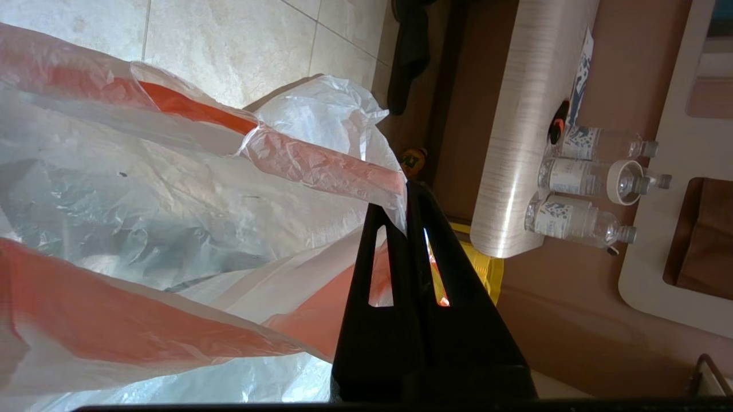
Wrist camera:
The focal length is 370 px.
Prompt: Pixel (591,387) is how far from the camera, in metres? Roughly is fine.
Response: About 0.91 metres.

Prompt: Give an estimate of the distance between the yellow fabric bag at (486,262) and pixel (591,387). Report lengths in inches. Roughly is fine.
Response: About 20 inches.

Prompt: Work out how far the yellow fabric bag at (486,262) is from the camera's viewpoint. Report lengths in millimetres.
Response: About 724 millimetres.

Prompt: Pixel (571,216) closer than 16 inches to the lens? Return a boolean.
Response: False

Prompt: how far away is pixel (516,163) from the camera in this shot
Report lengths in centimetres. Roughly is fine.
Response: About 66 centimetres.

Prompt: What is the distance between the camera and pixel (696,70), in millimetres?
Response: About 791 millimetres.

